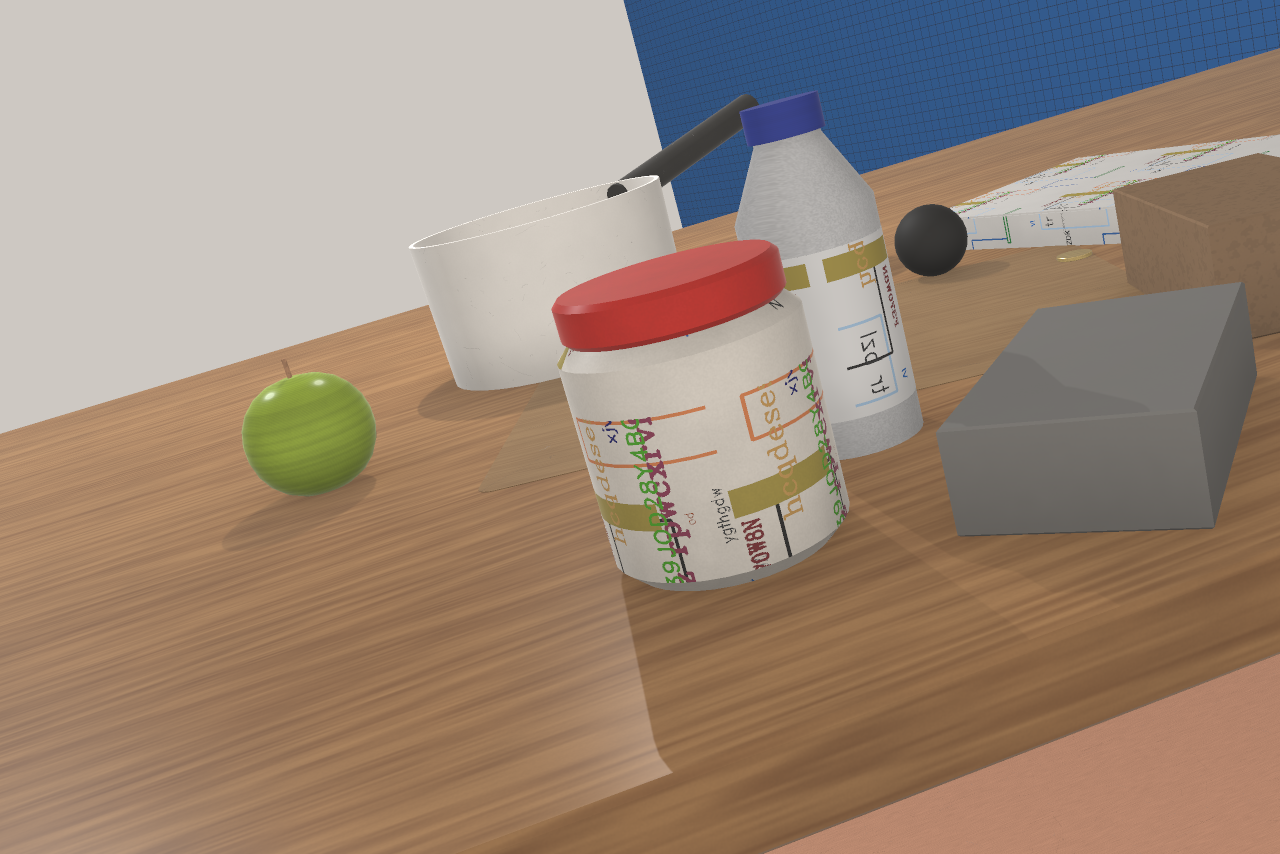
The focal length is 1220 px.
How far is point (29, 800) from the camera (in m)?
0.37
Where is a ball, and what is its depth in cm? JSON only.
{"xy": [931, 240], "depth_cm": 71.1}
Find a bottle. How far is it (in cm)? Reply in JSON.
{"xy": [832, 271], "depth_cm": 44.7}
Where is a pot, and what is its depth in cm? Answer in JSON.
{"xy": [546, 259], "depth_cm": 72.6}
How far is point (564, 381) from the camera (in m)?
0.39
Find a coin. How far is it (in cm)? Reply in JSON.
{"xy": [1074, 255], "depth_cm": 68.0}
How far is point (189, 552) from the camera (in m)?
0.59
